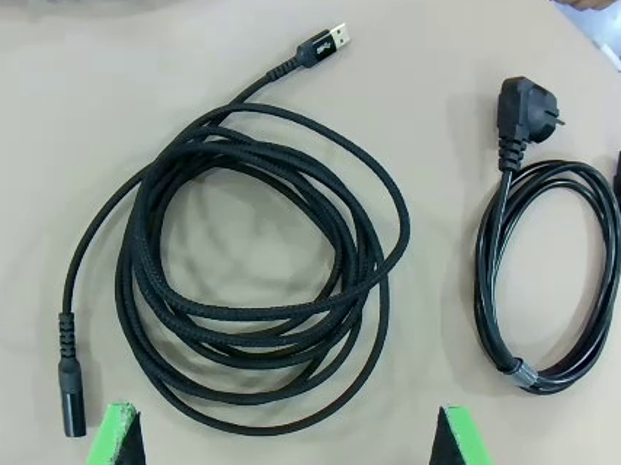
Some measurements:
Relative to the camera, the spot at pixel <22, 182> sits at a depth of 0.24m.
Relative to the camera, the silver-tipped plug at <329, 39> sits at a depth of 0.28m.
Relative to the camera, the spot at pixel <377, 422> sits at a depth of 0.26m.
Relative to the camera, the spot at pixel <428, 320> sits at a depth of 0.27m.
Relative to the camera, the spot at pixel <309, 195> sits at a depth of 0.26m.
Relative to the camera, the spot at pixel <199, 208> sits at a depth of 0.26m.
